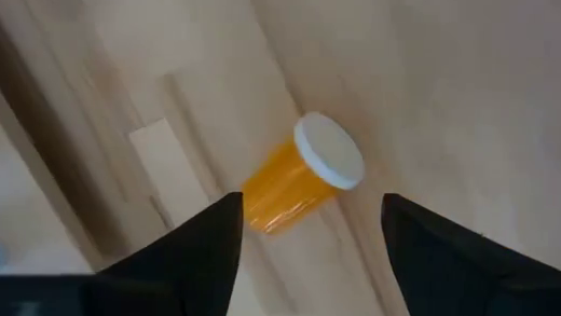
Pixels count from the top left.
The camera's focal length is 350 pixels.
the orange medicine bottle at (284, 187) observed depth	189 millimeters.
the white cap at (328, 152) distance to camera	180 millimeters.
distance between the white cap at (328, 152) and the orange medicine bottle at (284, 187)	31 millimeters.
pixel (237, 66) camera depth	211 millimeters.
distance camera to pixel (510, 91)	168 millimeters.
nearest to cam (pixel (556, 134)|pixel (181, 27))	Pixel (556, 134).
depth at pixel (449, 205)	200 millimeters.
